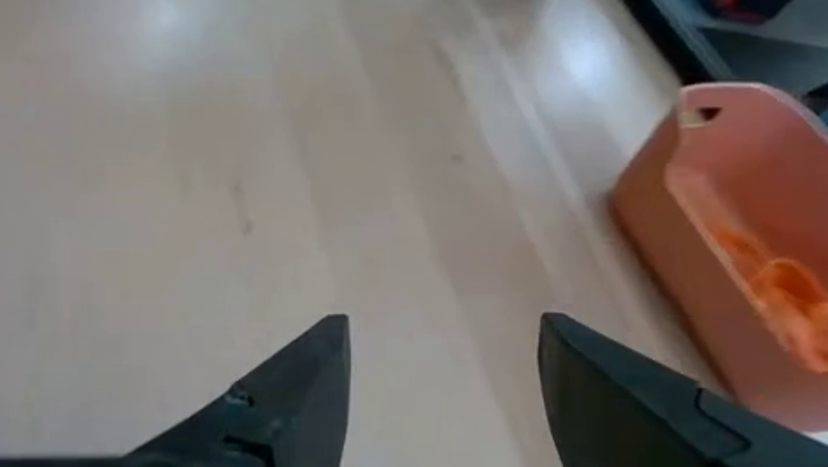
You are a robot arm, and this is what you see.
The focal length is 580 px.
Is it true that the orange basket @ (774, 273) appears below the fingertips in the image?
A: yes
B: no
B
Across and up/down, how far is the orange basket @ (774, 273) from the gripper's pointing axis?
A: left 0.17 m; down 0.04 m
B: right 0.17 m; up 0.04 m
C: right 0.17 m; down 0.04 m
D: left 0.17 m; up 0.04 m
C
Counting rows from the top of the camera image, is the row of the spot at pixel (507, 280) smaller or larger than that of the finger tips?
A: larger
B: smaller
B
